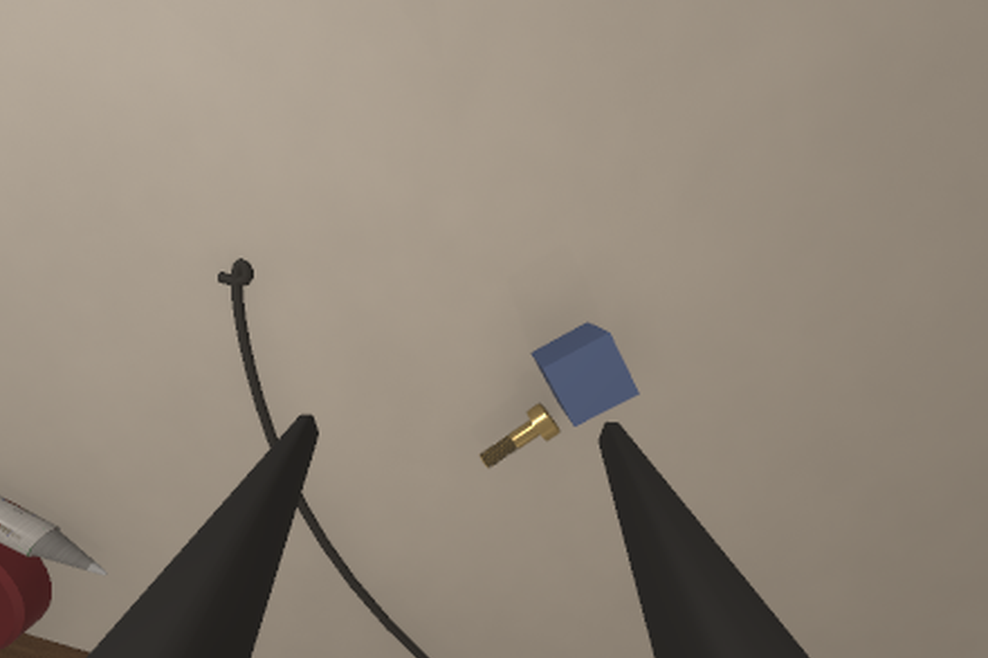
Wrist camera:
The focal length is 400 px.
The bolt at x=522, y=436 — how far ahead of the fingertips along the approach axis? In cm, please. Roughly 6.6 cm.
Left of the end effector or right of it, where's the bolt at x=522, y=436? Right, no doubt.
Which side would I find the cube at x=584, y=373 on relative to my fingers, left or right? It's right for the cube at x=584, y=373.
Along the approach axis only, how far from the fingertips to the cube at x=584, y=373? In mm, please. 66 mm or so.
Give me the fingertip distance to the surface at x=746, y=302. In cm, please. 18.2 cm from the fingertips.
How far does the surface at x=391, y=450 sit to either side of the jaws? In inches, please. Just about 1.5 in left.
